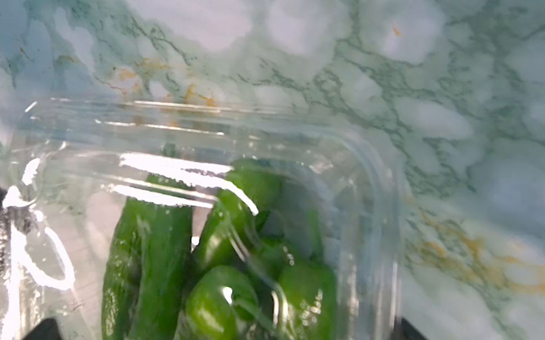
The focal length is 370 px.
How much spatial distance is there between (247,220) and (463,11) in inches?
3.77

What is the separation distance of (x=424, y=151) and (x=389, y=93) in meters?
0.02

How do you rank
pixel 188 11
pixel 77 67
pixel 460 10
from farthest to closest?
pixel 77 67
pixel 188 11
pixel 460 10

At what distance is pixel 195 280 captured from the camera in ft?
0.43

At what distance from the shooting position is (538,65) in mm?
126

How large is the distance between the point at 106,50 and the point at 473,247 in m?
0.17

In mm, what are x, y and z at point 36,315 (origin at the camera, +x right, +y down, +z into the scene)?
(-137, 79, 202)

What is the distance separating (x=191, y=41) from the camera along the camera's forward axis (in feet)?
0.52

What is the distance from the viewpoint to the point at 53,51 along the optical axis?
0.18m

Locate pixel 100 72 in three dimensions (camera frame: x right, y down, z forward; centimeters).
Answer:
(-8.9, -4.7, 17.6)

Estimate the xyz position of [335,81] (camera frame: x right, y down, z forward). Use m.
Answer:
(0.023, -0.032, 0.143)

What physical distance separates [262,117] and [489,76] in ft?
0.25

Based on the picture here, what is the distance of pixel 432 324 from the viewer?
0.15 m

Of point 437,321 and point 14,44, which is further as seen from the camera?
point 14,44

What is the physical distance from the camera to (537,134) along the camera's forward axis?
0.422ft

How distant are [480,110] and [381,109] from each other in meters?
0.03

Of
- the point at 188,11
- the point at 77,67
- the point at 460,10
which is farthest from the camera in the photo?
the point at 77,67

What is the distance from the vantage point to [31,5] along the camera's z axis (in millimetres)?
187

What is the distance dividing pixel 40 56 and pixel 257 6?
132 mm

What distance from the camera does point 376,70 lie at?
0.14 meters

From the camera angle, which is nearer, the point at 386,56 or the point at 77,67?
the point at 386,56

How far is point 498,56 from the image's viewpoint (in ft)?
0.42

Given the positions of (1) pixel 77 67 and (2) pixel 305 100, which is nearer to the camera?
(2) pixel 305 100
